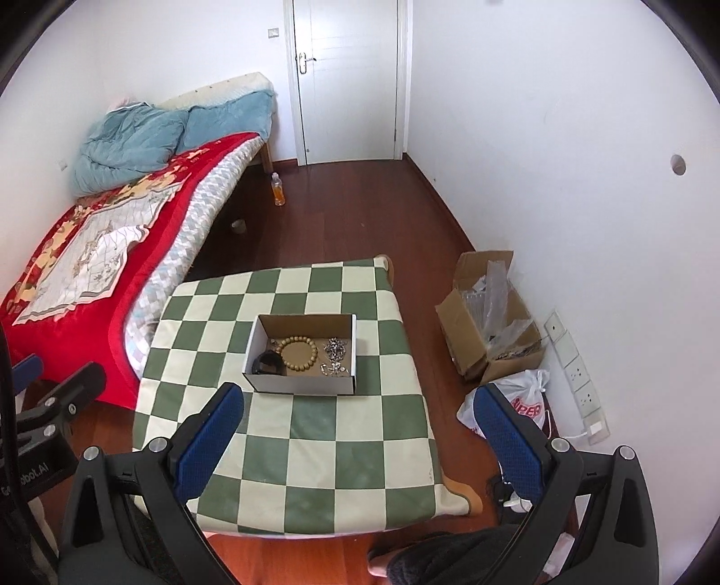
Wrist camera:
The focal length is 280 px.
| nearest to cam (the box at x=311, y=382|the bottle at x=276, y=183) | box |
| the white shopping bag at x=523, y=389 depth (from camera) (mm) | 664 |
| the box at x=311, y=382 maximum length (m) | 0.19 |
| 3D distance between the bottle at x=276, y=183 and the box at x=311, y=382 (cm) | 153 |
